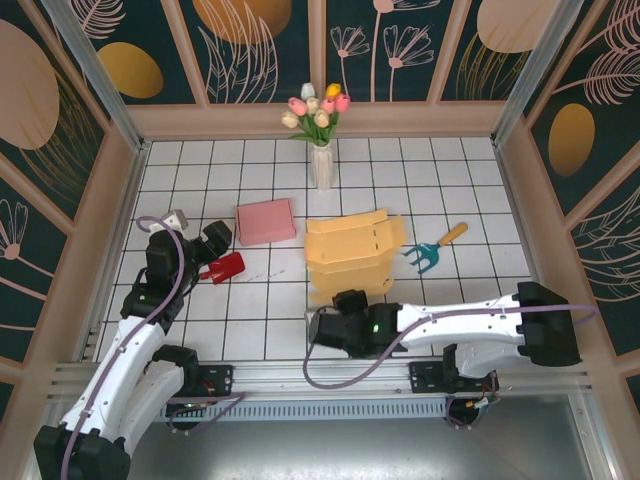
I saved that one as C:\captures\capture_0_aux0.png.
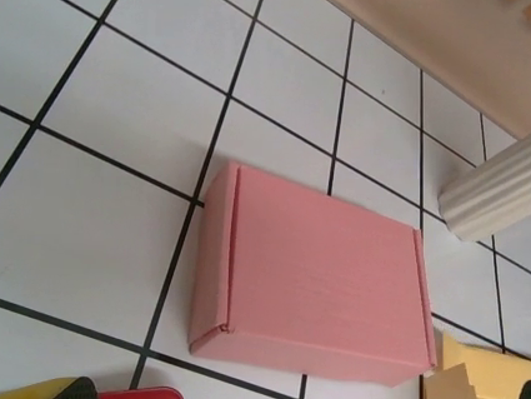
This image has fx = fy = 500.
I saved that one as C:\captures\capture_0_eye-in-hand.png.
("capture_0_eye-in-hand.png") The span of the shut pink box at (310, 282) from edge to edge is 112 mm.
